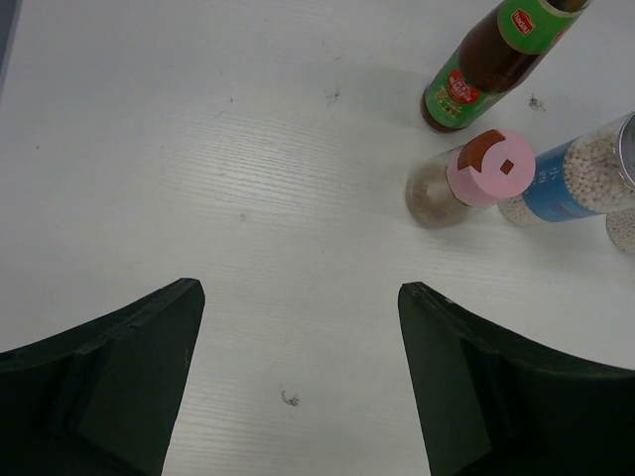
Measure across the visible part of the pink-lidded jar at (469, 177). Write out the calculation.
Actual span ≈ 4.5 cm
Endpoints: (456, 149), (484, 208)
Span in pixels = √((484 − 456)² + (208 − 149)²) = 65 px
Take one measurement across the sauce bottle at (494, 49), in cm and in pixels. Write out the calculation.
Actual span ≈ 4.8 cm
Endpoints: (472, 30), (526, 77)
Span in pixels = √((526 − 472)² + (77 − 30)²) = 72 px
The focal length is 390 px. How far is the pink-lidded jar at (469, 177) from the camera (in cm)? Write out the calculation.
Depth = focal length × actual span ÷ span in pixels = 390 × 4.5 ÷ 65 = 27.0 cm
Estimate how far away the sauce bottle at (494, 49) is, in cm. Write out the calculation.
Depth = focal length × actual span ÷ span in pixels = 390 × 4.8 ÷ 72 = 26.0 cm
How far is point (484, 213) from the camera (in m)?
0.35
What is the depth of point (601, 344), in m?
0.35
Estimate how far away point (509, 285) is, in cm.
34.9
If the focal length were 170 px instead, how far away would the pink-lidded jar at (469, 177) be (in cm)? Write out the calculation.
Depth = focal length × actual span ÷ span in pixels = 170 × 4.5 ÷ 65 = 11.8 cm
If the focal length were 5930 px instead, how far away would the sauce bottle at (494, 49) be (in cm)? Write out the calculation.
Depth = focal length × actual span ÷ span in pixels = 5930 × 4.8 ÷ 72 = 395.3 cm
